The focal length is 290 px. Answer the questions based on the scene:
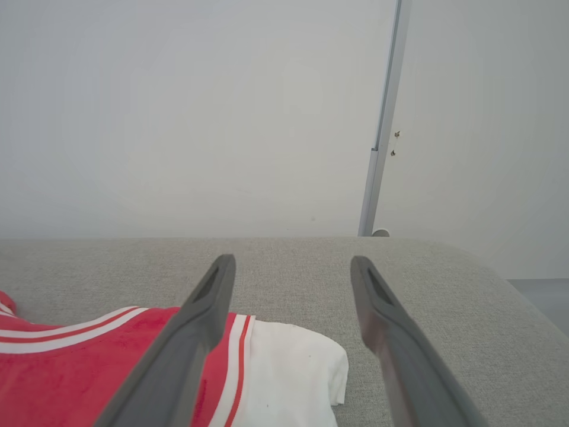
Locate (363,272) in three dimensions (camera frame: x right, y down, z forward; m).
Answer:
(0.025, 0.019, 0.093)

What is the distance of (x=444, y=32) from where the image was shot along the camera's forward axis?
499 mm

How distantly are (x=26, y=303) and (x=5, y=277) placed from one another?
7.4 cm

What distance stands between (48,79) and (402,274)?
0.587 m

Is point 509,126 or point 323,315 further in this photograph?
point 509,126

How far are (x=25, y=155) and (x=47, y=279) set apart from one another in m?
0.308

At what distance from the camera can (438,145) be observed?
0.591 meters

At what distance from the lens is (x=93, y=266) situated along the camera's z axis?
0.338 meters

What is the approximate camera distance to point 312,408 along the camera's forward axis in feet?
0.603

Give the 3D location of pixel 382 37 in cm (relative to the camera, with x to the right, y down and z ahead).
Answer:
(15.7, -28.5, 46.8)

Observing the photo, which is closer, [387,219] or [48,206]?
[48,206]

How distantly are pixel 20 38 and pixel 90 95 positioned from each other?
4.66 inches

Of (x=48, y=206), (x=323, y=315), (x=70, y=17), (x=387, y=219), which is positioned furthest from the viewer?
(x=387, y=219)

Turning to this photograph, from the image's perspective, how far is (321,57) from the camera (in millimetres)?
473

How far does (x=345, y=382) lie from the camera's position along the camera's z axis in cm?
21.0

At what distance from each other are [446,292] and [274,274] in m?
0.193

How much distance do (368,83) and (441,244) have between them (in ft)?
0.948

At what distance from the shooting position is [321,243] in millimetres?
406

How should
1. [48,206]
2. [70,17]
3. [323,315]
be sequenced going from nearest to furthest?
[323,315] → [70,17] → [48,206]

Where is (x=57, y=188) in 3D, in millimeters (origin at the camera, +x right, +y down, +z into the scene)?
(-405, -44, 522)

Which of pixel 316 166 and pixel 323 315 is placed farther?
pixel 316 166

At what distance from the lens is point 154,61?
453 millimetres

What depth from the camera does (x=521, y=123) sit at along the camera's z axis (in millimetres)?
589
